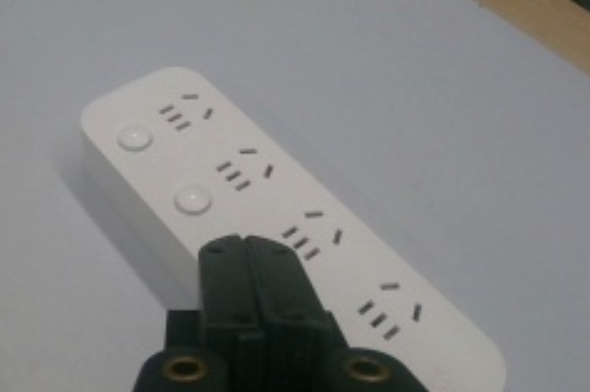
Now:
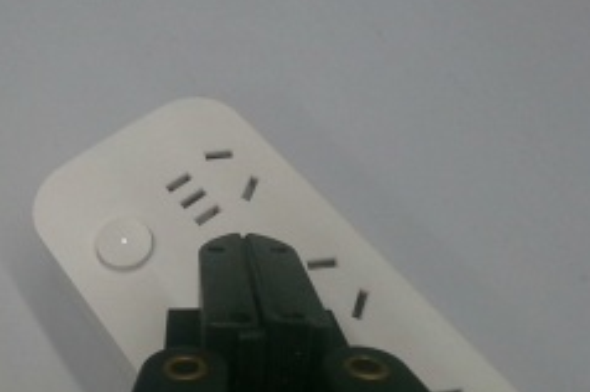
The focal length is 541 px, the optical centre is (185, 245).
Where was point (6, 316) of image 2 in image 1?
[56, 194]
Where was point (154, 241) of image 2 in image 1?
[152, 136]
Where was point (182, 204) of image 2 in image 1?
[167, 119]
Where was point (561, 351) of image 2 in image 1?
[397, 221]
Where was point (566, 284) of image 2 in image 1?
[404, 187]
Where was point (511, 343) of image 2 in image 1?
[368, 217]
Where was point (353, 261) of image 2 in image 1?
[266, 150]
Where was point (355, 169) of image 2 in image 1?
[278, 122]
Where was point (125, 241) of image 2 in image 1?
[135, 135]
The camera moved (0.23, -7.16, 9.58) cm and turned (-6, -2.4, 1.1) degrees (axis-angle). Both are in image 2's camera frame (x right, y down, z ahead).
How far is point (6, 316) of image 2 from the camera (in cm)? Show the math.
Match in image 1: (56, 194)
Lens distortion: small
Without the rotation = (56, 194) rotated by (6, 2.4, -1.1) degrees = (76, 139)
Parallax in y = 139 - 316 = -177 px
Pixels from centre = 139 - 245 = -106 px
Depth = (focal length * move down - pixels from centre * move ahead) / parallax = (541 * (-7.16) - (-106) * 9.58) / (-177) = (-3873.56 - (-1015.48)) / (-177) = -2858.08 / (-177) = 16.1 cm
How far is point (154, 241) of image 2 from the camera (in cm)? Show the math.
Match in image 1: (152, 136)
Lens distortion: small
Without the rotation = (152, 136) rotated by (6, 2.4, -1.1) degrees = (171, 76)
Parallax in y = 76 - 241 = -165 px
Pixels from centre = 76 - 245 = -169 px
Depth = (focal length * move down - pixels from centre * move ahead) / parallax = (541 * (-7.16) - (-169) * 9.58) / (-165) = (-3873.56 - (-1619.02)) / (-165) = -2254.54 / (-165) = 13.7 cm
